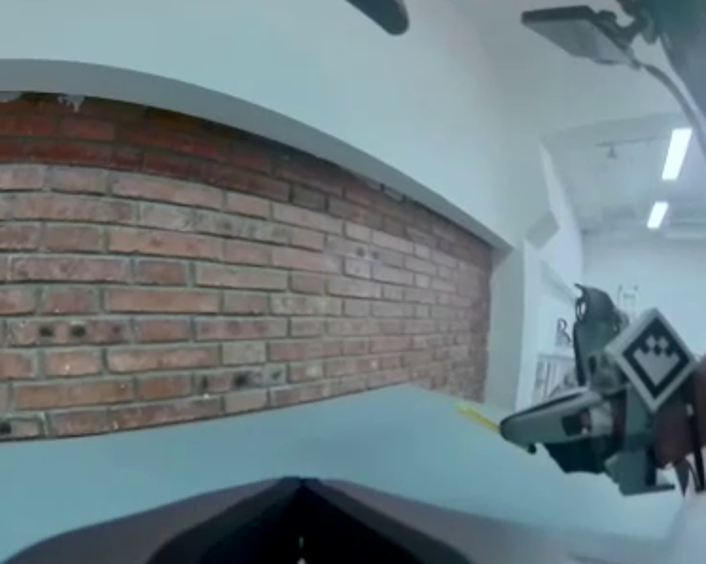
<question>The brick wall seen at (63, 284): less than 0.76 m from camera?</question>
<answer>Yep</answer>
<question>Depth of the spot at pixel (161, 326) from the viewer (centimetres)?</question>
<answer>Looks like 47.4 cm.</answer>
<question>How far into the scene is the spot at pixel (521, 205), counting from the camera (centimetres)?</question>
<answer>It's about 166.4 cm away.</answer>
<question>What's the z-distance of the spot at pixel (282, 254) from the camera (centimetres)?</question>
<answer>Its depth is about 69.0 cm.</answer>
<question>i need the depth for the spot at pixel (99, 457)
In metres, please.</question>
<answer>About 0.286 m from the camera.</answer>
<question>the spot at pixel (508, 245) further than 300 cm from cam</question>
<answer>Nope</answer>
